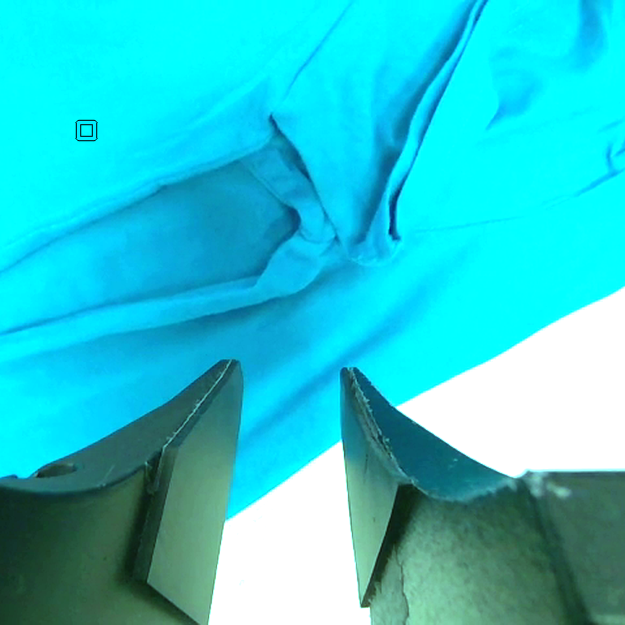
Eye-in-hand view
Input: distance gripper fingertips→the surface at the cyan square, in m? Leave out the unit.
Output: 0.096
